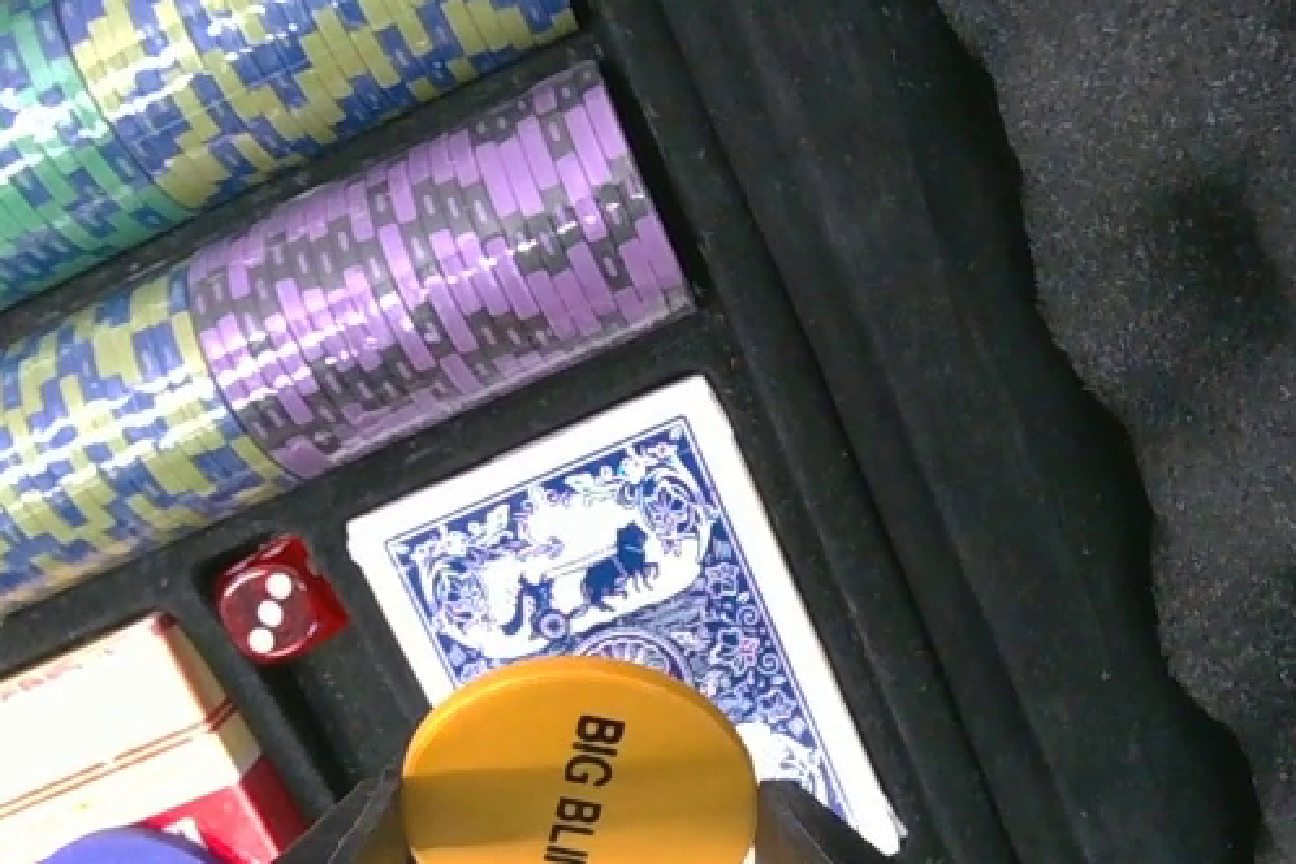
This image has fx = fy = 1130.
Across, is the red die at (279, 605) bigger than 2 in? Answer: No.
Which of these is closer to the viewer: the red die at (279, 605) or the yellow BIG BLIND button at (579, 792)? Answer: yellow BIG BLIND button
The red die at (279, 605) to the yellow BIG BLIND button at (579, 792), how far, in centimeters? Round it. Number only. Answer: 7
